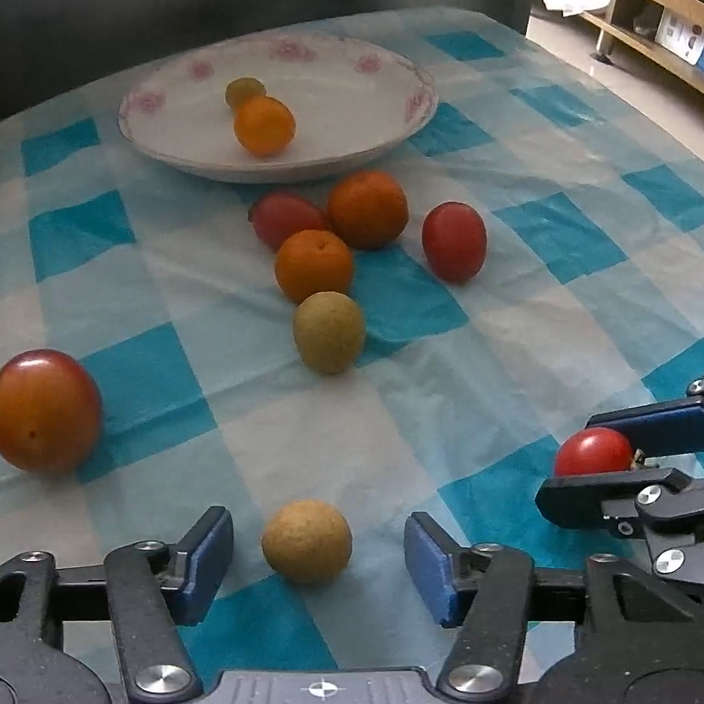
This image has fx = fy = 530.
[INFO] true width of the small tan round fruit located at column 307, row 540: 0.026 m
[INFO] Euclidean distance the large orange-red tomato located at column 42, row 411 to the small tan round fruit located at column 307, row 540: 0.093 m
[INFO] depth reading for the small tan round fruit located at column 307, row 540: 0.145 m
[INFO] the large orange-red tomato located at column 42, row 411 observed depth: 0.153 m
